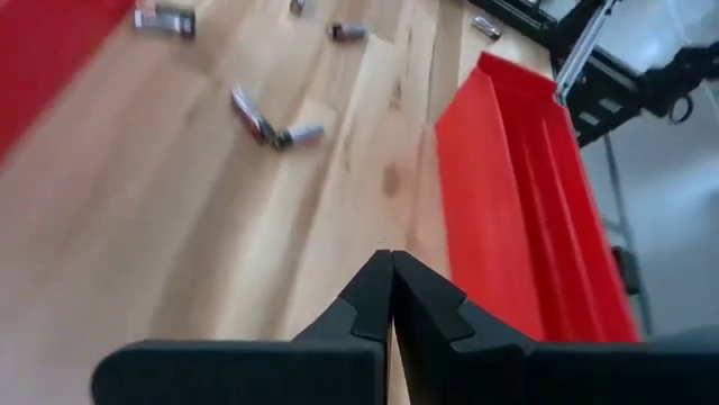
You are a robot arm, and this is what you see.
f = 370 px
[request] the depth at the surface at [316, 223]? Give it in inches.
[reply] 12.5
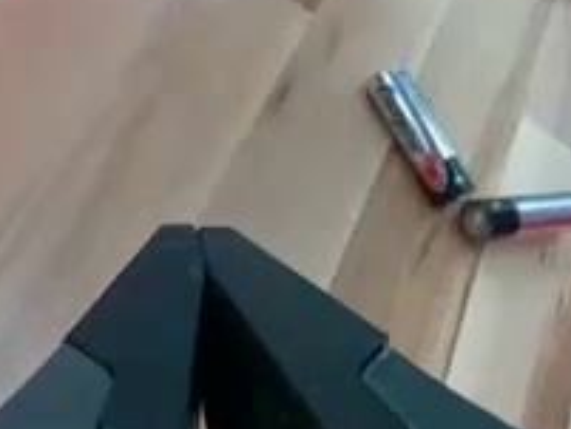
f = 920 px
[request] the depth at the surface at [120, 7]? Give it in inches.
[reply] 11.1
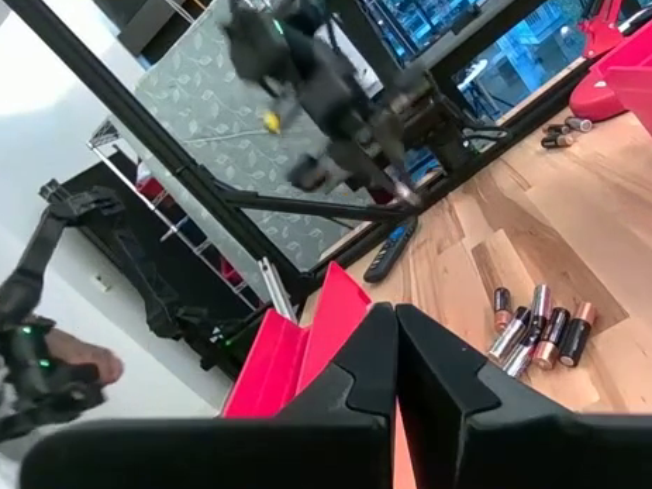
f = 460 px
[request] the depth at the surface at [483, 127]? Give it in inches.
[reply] 29.3
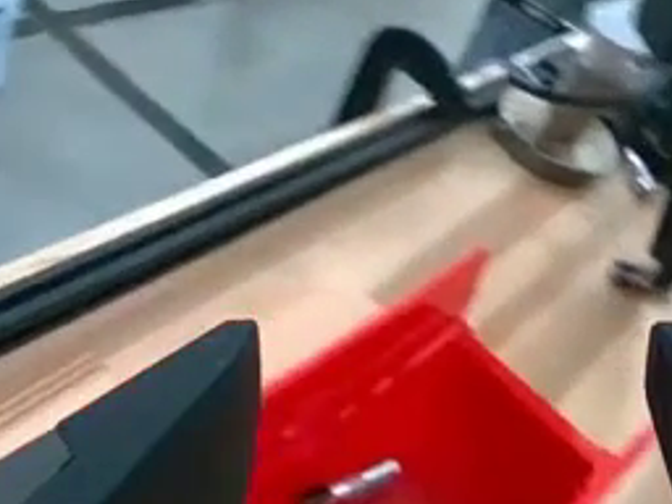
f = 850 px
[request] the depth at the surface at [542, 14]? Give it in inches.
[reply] 67.4
